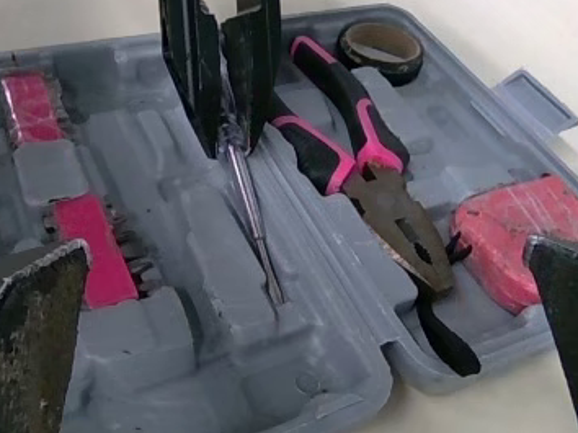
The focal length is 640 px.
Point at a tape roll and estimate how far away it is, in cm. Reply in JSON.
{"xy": [384, 44], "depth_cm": 32.7}
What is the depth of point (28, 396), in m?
0.077
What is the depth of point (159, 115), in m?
0.277
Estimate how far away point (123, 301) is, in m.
0.199
